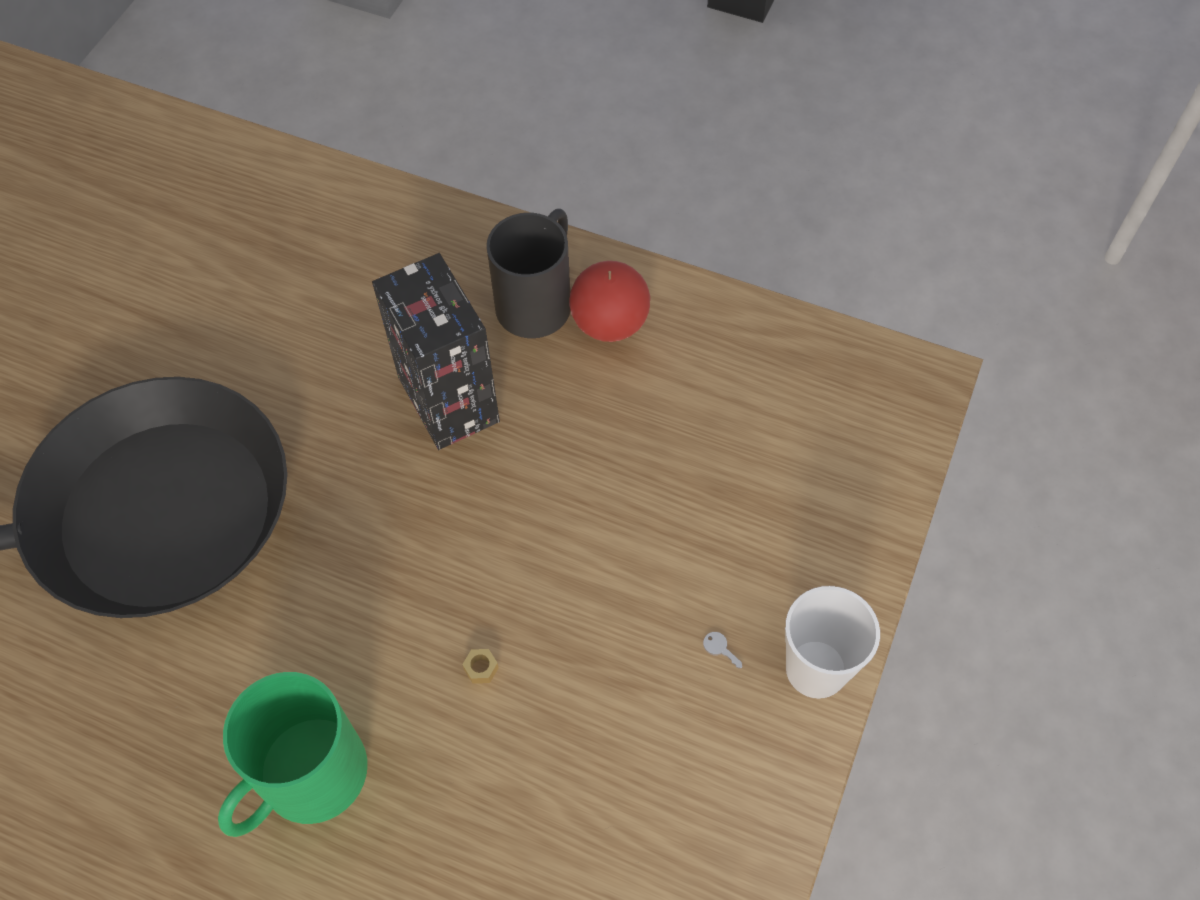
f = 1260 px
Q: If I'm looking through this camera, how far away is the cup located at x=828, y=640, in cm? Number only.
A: 107.5
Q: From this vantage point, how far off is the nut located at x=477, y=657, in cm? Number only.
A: 107.4
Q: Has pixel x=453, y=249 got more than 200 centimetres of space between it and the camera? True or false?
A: false
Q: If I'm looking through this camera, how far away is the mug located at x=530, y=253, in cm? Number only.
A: 124.3
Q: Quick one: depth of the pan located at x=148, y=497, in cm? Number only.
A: 115.6
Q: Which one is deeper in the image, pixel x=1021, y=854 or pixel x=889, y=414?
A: pixel x=1021, y=854
